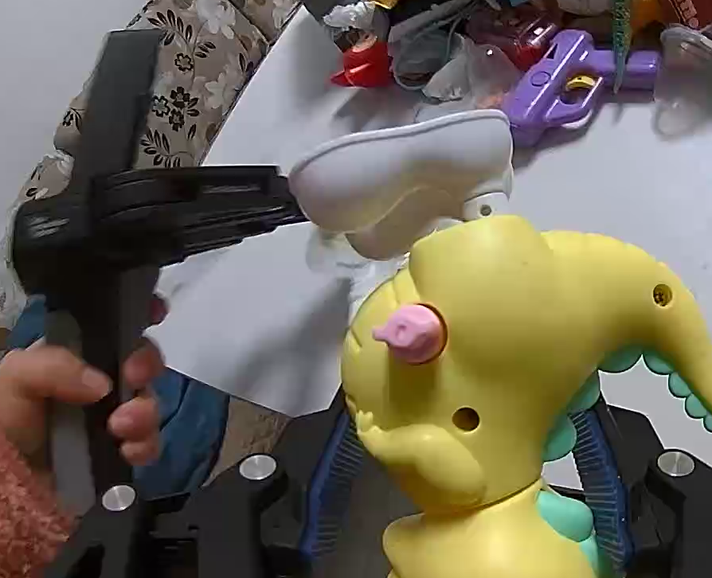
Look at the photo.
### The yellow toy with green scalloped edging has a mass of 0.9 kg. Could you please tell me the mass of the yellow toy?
0.9 kg

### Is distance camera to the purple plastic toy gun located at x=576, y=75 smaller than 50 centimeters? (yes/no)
Yes.

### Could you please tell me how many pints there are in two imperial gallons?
16 pints

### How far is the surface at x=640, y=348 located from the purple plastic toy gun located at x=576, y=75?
22.7 centimeters.

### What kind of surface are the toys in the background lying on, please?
A white, flat surface

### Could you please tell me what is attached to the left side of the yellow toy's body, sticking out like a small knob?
A pink knob-like piece

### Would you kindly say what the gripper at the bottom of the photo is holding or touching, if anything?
The gripper appears to be holding the yellow and green toy between its jaws.

